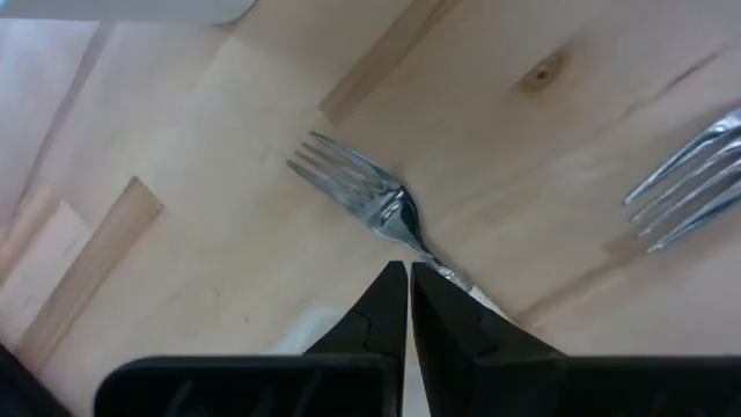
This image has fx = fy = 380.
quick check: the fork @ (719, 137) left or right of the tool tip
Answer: right
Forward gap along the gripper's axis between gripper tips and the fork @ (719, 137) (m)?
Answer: 0.019 meters
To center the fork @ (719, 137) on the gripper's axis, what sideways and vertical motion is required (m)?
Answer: right by 0.096 meters / up by 0.038 meters
